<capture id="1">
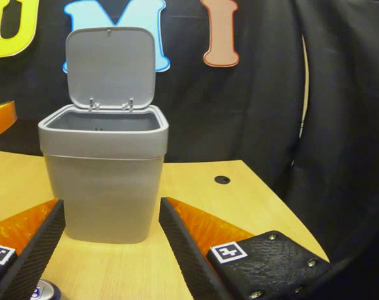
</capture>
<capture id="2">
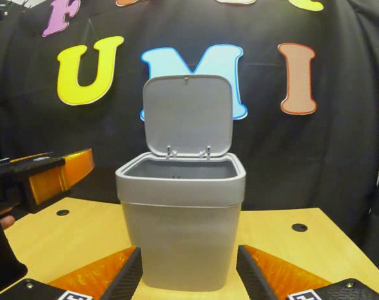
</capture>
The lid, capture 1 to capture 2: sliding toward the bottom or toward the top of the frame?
toward the bottom
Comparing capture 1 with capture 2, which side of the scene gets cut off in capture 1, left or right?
left
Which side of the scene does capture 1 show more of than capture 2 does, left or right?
right
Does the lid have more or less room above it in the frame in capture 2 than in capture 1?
more
